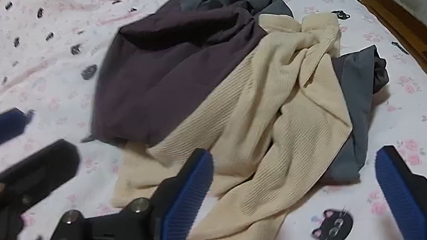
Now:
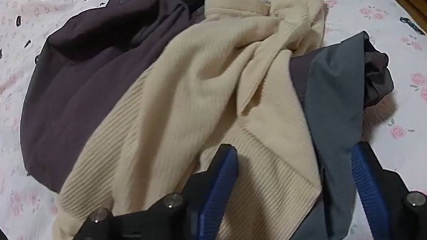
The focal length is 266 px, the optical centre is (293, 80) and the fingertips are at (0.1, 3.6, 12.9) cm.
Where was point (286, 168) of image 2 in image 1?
[331, 116]
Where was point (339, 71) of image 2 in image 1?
[361, 65]
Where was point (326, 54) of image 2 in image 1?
[352, 56]
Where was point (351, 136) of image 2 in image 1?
[366, 104]
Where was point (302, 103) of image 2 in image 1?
[340, 82]
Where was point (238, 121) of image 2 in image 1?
[301, 91]
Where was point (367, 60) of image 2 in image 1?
[375, 61]
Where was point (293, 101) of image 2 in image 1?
[335, 80]
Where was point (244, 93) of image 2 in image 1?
[304, 75]
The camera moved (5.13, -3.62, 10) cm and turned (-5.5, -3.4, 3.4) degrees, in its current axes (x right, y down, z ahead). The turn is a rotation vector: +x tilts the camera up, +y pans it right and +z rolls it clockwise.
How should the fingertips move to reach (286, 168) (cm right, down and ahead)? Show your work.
In image 1: (331, 116)
Lens distortion: small
Corrected for the turn = (331, 116) rotated by (5.5, 3.4, -3.4) degrees = (348, 88)
Parallax in y = 88 - 168 = -80 px
Pixels from centre = 88 - 80 = 8 px
Depth = (focal length * move down - pixels from centre * move ahead) / parallax = (266 * (-3.62) - 8 * 10) / (-80) = (-962.92 - 80) / (-80) = -1042.92 / (-80) = 13.0 cm
Right of the camera: about -0.4 cm
Down from the camera: about 4.5 cm
Offset = (right, down, depth) - fingertips = (-0.4, 4.5, 13.0) - (0.1, 3.6, 12.9) = (-0.5, 0.9, 0.1) cm
Between the fingers? yes
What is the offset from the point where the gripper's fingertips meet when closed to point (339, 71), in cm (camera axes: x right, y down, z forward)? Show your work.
In image 1: (361, 65)
Lens distortion: small
Corrected for the turn = (361, 65) rotated by (5.5, 3.4, -3.4) degrees = (377, 34)
Parallax in x = 377 - 339 = 38 px
Pixels from centre = 377 - 293 = 84 px
Depth = (focal length * move right - pixels from centre * move ahead) / parallax = (266 * 5.13 - 84 * 10) / 38 = (1364.58 - 840) / 38 = 524.58 / 38 = 13.8 cm
Right of the camera = (x - centre x) * depth / focal length = (339 - 293) * 13.8 / 266 = 2.4 cm
Down from the camera = (y - centre y) * depth / focal length = (71 - 80) * 13.8 / 266 = -0.5 cm
Offset = (right, down, depth) - fingertips = (2.4, -0.5, 13.8) - (0.1, 3.6, 12.9) = (2.3, -4.1, 0.9) cm
Between the fingers? no
